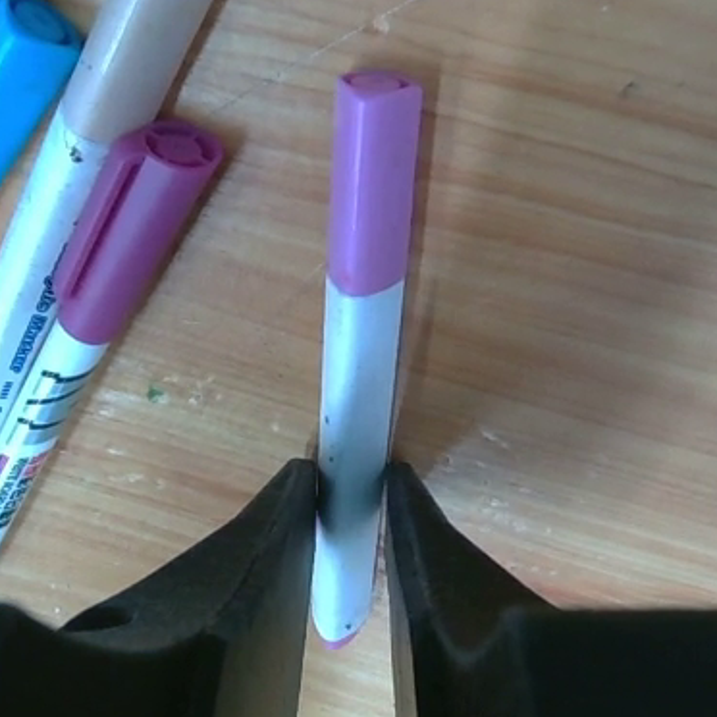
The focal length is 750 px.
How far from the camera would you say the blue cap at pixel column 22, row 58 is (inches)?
4.0 in
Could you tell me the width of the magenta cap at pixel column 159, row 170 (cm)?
1.4 cm
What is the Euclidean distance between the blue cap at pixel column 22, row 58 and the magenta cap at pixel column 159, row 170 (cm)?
2.3 cm
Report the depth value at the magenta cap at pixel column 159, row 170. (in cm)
10.8 cm
